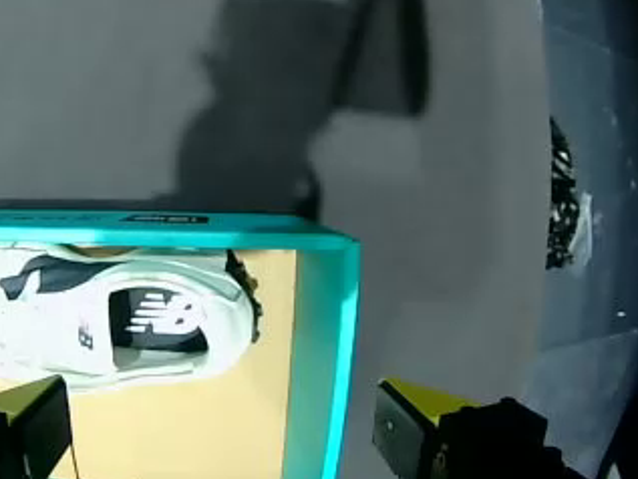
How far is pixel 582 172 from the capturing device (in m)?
1.33

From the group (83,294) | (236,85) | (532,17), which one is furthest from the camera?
(532,17)

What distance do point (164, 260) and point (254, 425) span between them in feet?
0.66

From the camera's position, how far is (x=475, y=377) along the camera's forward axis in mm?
429

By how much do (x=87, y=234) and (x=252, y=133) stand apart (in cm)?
18.3

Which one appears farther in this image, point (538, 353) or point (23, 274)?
point (538, 353)

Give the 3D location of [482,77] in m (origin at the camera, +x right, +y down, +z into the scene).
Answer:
(0.171, -0.159, 0.388)

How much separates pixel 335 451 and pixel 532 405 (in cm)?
151.0

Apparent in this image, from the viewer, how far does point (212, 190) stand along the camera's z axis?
34.2 centimetres

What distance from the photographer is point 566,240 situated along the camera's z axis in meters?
1.04

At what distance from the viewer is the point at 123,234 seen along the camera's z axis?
20.1 cm

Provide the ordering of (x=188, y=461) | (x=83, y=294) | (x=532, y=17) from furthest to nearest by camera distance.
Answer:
(x=532, y=17) → (x=188, y=461) → (x=83, y=294)

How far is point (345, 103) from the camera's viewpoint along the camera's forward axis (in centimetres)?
35.9

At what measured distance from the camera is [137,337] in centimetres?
29.1

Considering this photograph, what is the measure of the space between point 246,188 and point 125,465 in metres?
0.30

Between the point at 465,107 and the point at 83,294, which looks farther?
the point at 465,107

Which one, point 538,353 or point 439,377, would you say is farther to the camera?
point 538,353

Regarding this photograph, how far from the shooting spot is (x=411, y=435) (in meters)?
0.09

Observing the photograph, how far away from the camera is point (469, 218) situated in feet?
1.31

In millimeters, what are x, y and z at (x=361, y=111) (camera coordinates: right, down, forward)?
(39, -111, 363)

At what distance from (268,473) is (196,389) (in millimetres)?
122

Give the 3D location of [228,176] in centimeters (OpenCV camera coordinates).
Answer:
(-7.4, -5.3, 34.4)

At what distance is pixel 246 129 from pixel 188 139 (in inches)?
1.94
